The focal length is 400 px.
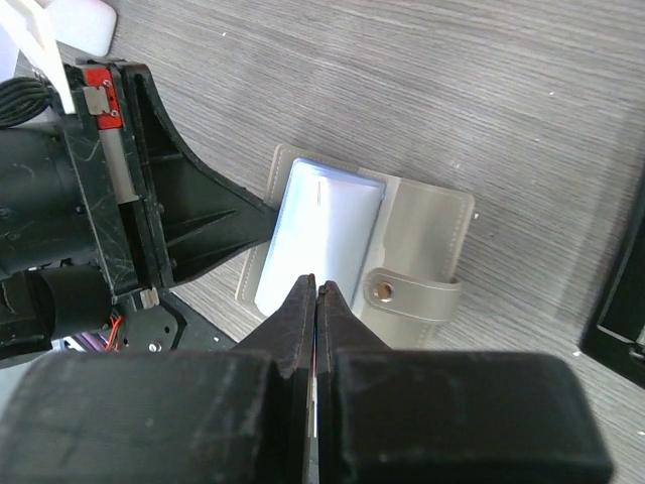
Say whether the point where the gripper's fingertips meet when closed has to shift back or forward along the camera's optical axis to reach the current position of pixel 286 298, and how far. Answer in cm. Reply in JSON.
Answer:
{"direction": "back", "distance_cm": 2.8}

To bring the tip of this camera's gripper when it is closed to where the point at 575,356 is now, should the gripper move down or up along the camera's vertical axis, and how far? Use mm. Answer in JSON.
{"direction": "down", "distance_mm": 46}

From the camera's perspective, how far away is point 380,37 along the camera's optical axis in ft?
0.843

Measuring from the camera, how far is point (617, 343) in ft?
0.584

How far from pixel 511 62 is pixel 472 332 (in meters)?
0.161

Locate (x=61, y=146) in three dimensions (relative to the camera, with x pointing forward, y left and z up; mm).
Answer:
(148, 99, 36)

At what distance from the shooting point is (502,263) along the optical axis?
0.764 feet

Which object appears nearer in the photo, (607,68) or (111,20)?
(607,68)

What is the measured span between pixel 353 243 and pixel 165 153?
112 mm

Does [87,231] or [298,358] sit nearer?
[298,358]

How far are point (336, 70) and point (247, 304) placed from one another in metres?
0.186

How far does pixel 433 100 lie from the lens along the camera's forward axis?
0.245 metres

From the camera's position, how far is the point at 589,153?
0.211m

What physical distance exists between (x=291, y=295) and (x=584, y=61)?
0.207 m

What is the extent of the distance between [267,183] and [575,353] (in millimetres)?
228

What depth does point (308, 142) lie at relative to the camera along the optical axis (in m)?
0.283

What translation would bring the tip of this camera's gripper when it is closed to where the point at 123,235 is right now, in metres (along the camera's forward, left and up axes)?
(0.005, 0.076, 0.020)

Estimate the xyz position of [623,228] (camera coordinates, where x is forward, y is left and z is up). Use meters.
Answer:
(0.206, -0.158, 0.007)

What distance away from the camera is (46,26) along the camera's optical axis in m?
0.118

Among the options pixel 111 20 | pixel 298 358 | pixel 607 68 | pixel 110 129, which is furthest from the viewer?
pixel 111 20

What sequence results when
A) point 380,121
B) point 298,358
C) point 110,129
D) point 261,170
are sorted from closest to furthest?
point 298,358
point 110,129
point 380,121
point 261,170

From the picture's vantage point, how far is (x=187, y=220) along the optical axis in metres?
0.196

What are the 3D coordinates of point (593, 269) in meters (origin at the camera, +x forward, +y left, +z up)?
(0.213, -0.147, -0.015)

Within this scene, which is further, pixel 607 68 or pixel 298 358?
pixel 607 68

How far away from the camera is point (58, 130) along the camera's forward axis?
0.143m

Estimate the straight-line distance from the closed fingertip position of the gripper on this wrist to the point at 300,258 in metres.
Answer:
0.077

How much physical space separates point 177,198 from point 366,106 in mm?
142
